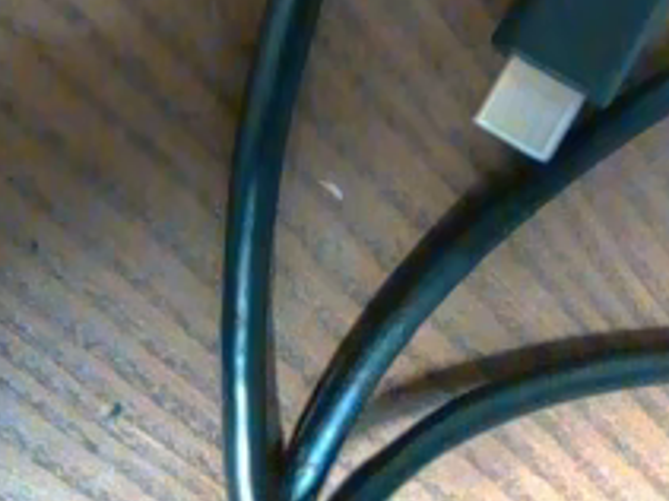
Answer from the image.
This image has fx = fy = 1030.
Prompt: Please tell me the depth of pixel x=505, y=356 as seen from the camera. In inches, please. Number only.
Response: 4.6

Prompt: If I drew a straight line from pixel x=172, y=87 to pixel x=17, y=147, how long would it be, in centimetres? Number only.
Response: 1.4

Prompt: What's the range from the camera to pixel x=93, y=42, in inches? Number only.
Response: 3.3

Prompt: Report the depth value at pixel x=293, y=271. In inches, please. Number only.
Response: 4.0

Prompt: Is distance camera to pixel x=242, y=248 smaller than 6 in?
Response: yes

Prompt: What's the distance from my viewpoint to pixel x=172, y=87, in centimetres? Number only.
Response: 8.8

